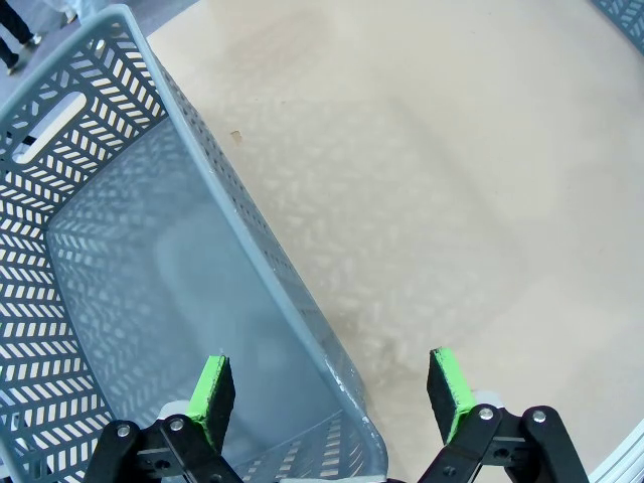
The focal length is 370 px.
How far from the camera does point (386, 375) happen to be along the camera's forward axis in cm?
23.7

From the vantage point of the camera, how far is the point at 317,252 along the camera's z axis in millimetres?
258

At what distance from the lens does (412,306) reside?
0.242 m

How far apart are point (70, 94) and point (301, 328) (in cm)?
25.0

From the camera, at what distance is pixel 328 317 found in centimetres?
24.9

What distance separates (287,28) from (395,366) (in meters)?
0.302

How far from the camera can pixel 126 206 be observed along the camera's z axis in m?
0.281

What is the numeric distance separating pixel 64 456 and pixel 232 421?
0.134 m

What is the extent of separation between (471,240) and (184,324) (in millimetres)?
219

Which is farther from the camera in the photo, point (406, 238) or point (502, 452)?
point (406, 238)

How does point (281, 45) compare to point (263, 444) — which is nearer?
point (263, 444)

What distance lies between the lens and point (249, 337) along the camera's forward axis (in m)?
0.248

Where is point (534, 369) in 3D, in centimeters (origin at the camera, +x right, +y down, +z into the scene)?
(15.6, 9.2, 22.1)

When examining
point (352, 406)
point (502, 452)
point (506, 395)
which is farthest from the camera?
point (506, 395)

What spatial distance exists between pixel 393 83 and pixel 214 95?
154 millimetres

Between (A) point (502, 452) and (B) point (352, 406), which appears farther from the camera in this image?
(B) point (352, 406)

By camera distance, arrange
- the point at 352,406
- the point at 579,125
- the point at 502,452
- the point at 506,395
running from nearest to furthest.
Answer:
the point at 502,452, the point at 352,406, the point at 506,395, the point at 579,125

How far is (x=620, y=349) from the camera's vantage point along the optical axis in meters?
0.211

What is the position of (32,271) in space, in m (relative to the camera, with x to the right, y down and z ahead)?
(-0.261, 0.026, 0.255)

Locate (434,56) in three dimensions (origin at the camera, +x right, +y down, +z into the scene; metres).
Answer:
(0.097, -0.158, 0.272)

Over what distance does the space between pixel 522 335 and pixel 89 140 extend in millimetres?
375

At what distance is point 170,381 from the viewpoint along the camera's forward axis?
25.1 centimetres

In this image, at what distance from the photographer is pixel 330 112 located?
27.5 centimetres
